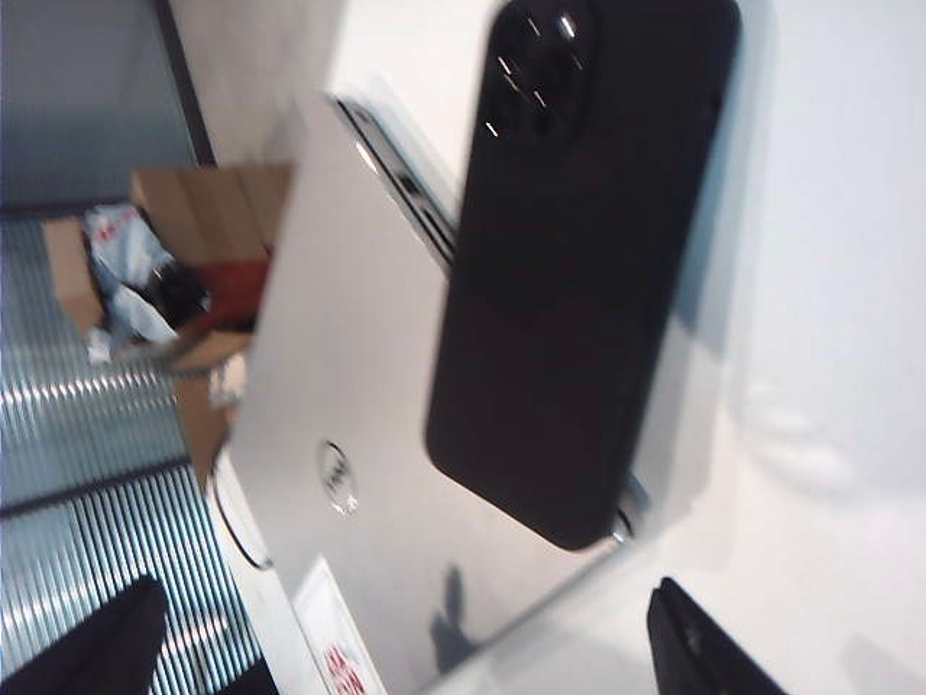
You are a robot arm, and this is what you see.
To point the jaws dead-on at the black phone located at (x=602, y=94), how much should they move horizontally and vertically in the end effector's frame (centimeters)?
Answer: The sideways and vertical offset from the gripper's axis to the black phone located at (x=602, y=94) is 4.2 centimeters to the right and 4.5 centimeters up.
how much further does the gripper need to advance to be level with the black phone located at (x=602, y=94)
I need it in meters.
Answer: The approach depth from the fingertips to the black phone located at (x=602, y=94) is about 0.130 meters.
